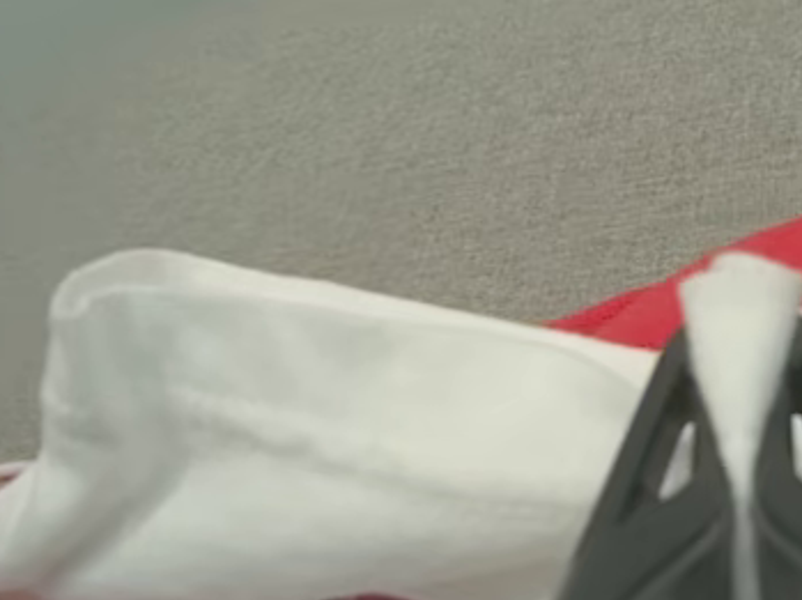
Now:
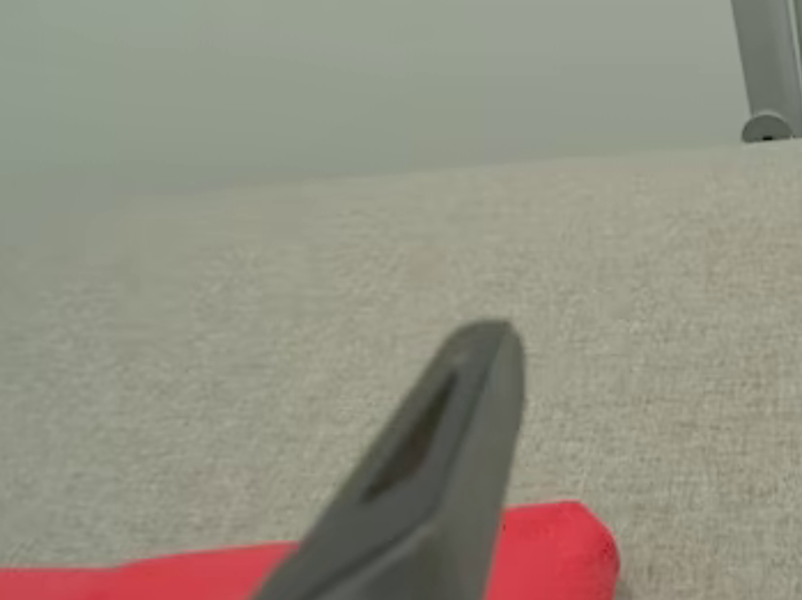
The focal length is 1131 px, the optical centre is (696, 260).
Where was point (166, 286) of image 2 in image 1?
[118, 134]
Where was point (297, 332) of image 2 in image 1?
[229, 172]
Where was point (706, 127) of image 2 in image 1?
out of view
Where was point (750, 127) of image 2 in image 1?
out of view
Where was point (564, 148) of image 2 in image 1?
out of view
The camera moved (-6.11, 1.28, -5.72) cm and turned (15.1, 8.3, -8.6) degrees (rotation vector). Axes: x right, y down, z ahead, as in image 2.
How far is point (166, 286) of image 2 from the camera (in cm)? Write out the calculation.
In image 1: (118, 134)
Lens distortion: small
Corrected for the turn = (118, 134) rotated by (-15.1, -8.3, 8.6) degrees = (-98, 329)
Disparity in x = -98 - 166 = -264 px
Pixels from centre = -98 - 696 = -794 px
Depth = (focal length * move right - pixels from centre * move ahead) / disparity = (1131 * (-6.11) - (-794) * (-5.72)) / (-264) = (-6910.41 - 4541.68) / (-264) = -11452.09 / (-264) = 43.4 cm
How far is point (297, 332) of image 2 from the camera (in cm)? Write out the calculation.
In image 1: (229, 172)
Lens distortion: small
Corrected for the turn = (229, 172) rotated by (-15.1, -8.3, 8.6) degrees = (17, 388)
Disparity in x = 17 - 297 = -280 px
Pixels from centre = 17 - 696 = -679 px
Depth = (focal length * move right - pixels from centre * move ahead) / disparity = (1131 * (-6.11) - (-679) * (-5.72)) / (-280) = (-6910.41 - 3883.88) / (-280) = -10794.29 / (-280) = 38.6 cm
